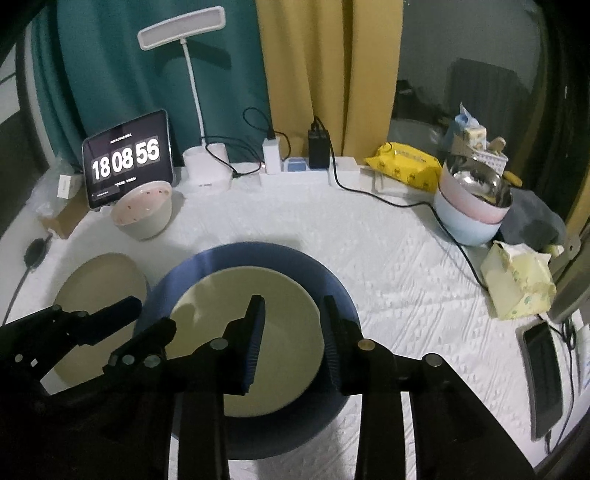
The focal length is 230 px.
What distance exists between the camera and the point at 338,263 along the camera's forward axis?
277mm

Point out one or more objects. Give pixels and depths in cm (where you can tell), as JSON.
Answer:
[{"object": "tan plate", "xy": [99, 284]}, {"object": "blue plate", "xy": [257, 255], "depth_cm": 19.1}, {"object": "tablet", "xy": [127, 159], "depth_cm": 37.8}, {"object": "cream plate", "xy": [221, 303], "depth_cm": 17.9}]

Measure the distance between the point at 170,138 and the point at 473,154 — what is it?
0.615m

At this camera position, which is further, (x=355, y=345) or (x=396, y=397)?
(x=355, y=345)

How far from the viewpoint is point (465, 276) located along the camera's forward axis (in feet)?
0.782

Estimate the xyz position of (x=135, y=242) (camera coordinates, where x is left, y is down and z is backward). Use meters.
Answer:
(0.269, 0.004, -0.321)

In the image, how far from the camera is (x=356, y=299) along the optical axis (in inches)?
9.43

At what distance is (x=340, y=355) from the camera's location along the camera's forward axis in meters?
0.075

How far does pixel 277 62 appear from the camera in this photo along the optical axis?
303 mm

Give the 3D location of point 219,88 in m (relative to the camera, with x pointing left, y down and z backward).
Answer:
(0.149, -0.310, -0.372)

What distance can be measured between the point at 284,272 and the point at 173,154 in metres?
0.446

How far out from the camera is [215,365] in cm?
6.5

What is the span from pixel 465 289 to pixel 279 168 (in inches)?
13.91

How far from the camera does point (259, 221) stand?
1.124 ft

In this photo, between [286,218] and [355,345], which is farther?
[286,218]

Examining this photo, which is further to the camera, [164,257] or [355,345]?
[164,257]

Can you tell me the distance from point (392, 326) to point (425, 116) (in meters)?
0.651

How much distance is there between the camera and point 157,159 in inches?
15.65
